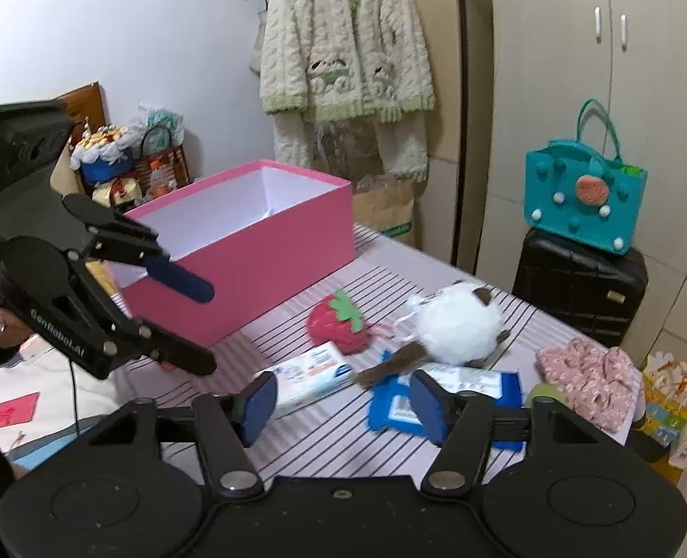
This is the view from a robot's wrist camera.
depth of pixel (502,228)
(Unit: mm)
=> ~1053mm
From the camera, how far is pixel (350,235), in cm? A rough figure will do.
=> ~45cm
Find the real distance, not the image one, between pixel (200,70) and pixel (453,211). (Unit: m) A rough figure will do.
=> ~1.22m
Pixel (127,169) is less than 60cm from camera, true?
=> no
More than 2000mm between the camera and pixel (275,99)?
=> no
